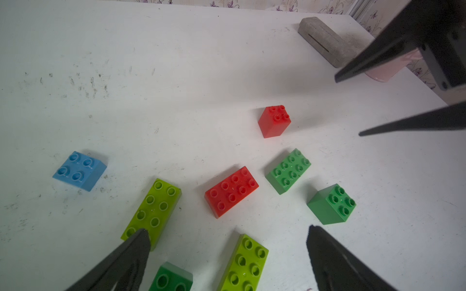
Query: Which of the green toy brick seen at (332,205) or the lime green lego brick seen at (153,214) is nearest the gripper's fingertips?
Result: The lime green lego brick.
Query: How far to go forward till I'm level with the blue brick seen at (81,170)? Say it as you would aloud.
Result: Eighty-five millimetres.
Query: Left or right of the claw is the blue brick seen at (81,170)?
Result: Left.
